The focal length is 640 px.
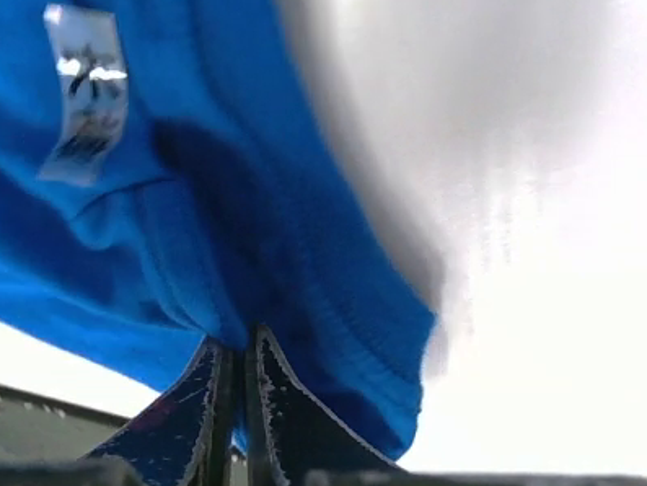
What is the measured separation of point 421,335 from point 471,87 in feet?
0.225

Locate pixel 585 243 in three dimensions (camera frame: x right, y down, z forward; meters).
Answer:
(0.049, 0.000, 0.126)

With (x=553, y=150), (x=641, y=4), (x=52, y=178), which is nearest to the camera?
(x=641, y=4)

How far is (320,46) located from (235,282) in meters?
0.059

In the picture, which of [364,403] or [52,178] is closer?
[52,178]

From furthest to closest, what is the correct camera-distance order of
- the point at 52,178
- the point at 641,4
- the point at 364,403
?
the point at 364,403 > the point at 52,178 > the point at 641,4

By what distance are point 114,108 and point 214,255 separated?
38 millimetres

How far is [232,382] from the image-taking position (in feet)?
0.350

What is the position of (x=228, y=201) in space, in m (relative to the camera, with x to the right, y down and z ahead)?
(-0.021, -0.009, 0.138)

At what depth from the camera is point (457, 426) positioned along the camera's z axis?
0.623 feet

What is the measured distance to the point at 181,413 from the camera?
90 millimetres

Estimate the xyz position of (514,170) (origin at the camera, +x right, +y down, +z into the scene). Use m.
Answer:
(0.034, -0.013, 0.118)

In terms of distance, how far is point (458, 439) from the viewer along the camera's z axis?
0.195 meters

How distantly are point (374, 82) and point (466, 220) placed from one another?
3.5 centimetres

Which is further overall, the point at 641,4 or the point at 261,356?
the point at 261,356

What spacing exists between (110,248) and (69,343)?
0.056 meters

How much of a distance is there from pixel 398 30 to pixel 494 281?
0.061 metres

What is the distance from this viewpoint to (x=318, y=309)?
5.94 inches

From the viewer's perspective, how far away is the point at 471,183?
0.405ft

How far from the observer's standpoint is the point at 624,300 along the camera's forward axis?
134mm

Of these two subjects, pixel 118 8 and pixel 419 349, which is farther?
pixel 419 349

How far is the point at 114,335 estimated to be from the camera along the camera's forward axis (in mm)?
180

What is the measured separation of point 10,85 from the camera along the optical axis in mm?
133
